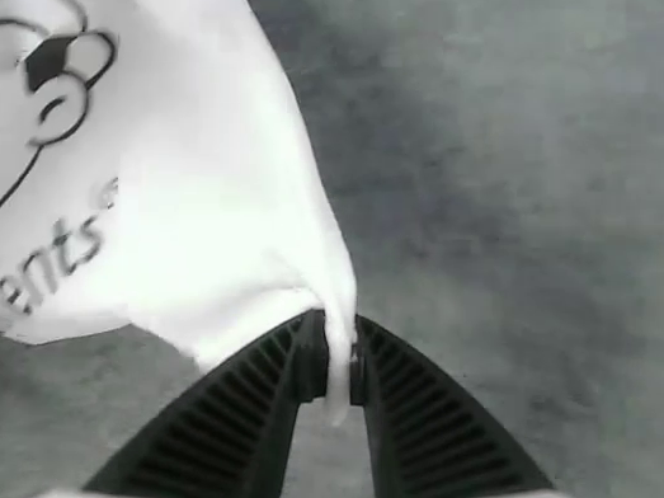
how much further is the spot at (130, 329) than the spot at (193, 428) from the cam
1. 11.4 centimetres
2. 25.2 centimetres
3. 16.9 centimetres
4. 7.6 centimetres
3
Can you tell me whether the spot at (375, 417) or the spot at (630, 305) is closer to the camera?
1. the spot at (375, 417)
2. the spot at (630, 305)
1
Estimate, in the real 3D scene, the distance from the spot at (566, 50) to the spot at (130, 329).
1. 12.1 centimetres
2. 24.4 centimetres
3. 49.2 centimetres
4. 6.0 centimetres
2
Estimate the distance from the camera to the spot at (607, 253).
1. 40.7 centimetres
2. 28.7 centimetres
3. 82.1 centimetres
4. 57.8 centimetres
2
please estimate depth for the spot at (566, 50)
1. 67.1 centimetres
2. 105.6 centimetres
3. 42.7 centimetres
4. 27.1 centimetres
4
